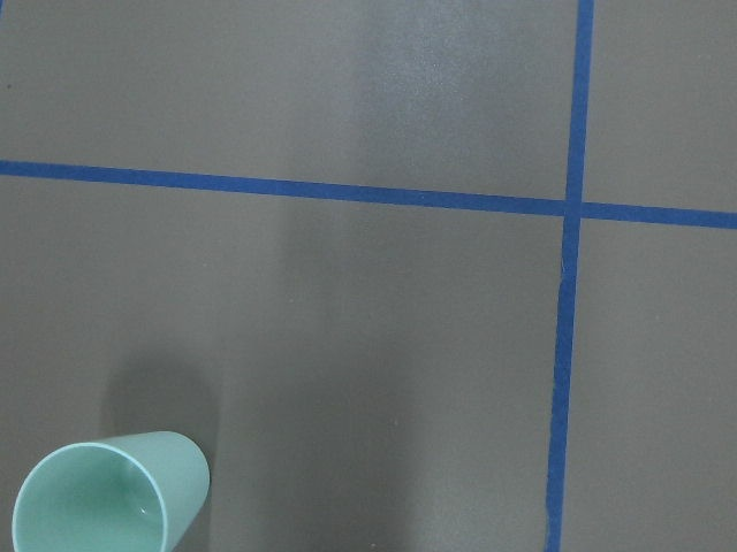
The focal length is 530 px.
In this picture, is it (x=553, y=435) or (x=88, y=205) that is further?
(x=88, y=205)

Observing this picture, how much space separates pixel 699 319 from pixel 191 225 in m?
0.318

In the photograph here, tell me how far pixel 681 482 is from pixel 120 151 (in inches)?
15.92

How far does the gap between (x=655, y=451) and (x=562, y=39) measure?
259 mm

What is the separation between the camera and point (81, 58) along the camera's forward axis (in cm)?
35.9

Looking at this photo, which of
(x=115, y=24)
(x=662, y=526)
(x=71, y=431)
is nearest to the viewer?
(x=662, y=526)

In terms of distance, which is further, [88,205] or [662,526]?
[88,205]

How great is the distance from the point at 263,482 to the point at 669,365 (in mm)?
254

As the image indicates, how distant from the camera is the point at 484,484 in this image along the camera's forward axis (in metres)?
0.317

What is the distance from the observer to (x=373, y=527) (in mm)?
318

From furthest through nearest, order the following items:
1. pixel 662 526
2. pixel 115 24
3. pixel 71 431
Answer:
pixel 115 24 → pixel 71 431 → pixel 662 526

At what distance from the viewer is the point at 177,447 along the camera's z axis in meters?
0.298

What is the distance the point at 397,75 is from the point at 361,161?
0.201ft

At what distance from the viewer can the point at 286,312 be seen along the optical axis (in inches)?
13.15

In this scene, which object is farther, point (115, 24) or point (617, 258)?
point (115, 24)

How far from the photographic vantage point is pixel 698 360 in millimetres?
315

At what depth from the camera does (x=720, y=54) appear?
12.95 inches

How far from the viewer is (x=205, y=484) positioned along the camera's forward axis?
31.5 cm

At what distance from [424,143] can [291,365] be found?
0.163 meters

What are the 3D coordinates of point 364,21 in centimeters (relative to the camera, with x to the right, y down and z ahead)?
(-0.3, -16.6, 34.8)

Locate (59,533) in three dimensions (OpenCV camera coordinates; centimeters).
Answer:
(-15.6, 13.1, 26.6)

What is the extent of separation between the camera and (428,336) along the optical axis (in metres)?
0.327

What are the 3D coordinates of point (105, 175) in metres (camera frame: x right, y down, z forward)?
(-0.174, -0.065, 0.350)
